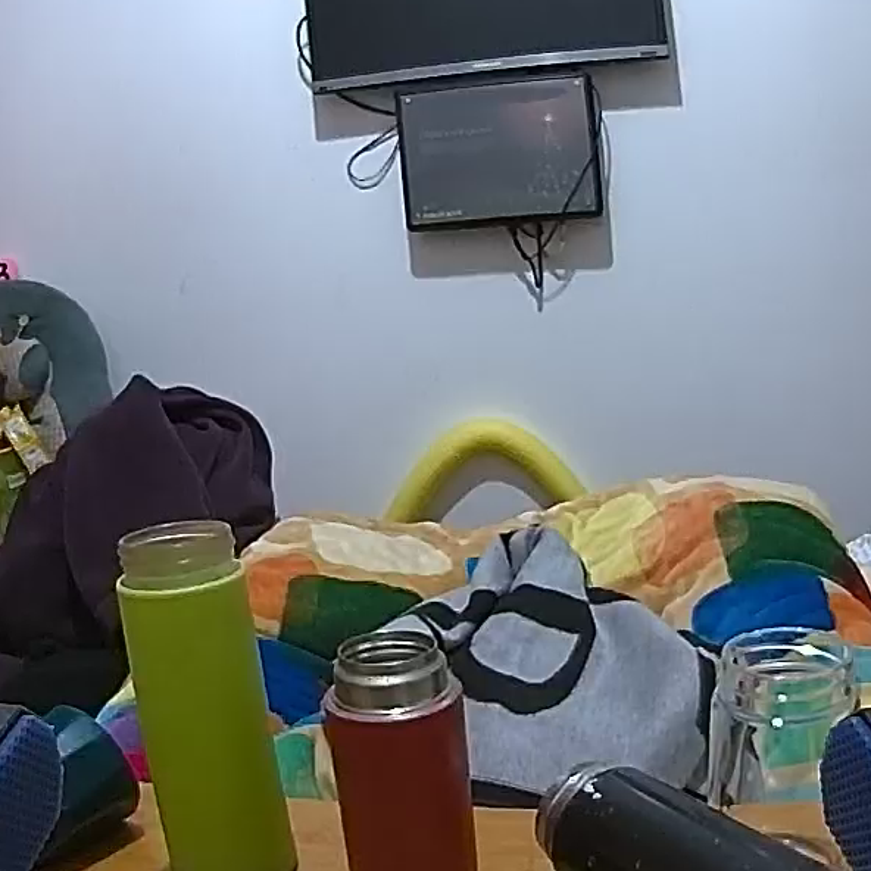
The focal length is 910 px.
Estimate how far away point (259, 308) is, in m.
1.984
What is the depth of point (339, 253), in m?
1.924
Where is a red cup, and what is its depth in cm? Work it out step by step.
Pixel: (392, 711)
Edge pixels: (336, 781), (466, 768)
Span in the image = sqrt((466 - 336)**2 + (781 - 768)**2) = 131 px
Actual span ~ 5.7 cm
Depth = focal length * actual span / span in the image = 910 * 5.7 / 131 = 39.6 cm
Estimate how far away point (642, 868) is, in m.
0.331
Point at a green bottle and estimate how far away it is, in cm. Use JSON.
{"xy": [187, 626], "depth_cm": 38.5}
